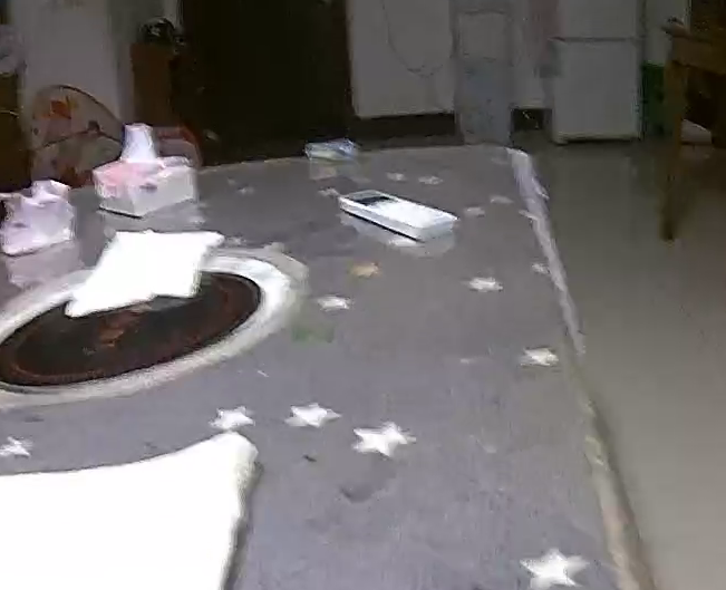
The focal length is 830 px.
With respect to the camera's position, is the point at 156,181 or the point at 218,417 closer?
the point at 218,417

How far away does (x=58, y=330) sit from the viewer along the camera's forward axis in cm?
66.8

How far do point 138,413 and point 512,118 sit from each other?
4.699m

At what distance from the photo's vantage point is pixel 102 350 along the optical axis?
61.0 centimetres

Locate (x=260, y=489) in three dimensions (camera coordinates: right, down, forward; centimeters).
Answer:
(-5.1, 9.3, 39.8)

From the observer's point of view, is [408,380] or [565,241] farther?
[565,241]

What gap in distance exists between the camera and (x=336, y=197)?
37.01 inches

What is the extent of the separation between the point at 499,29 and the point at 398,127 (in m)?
0.853

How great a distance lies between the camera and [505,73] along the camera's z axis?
481.4 centimetres

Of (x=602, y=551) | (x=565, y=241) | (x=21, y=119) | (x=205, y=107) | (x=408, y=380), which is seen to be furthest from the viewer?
(x=205, y=107)

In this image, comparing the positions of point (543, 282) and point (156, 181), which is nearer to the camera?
point (543, 282)

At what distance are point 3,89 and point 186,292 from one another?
3965 millimetres

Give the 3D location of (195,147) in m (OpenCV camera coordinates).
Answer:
(-0.771, -0.691, 3.735)

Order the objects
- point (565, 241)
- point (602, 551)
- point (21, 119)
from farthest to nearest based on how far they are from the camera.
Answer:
point (21, 119) → point (565, 241) → point (602, 551)

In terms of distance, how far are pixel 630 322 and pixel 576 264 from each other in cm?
49.8

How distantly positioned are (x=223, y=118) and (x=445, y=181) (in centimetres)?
433.0

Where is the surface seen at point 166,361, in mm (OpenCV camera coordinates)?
(-137, 43, 569)

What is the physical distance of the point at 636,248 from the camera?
9.215ft

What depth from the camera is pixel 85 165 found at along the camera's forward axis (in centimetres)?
401.9

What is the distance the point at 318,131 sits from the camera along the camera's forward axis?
16.663 feet

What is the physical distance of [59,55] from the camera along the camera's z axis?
417.7 cm

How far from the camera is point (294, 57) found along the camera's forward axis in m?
4.961

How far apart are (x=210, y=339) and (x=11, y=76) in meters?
4.139
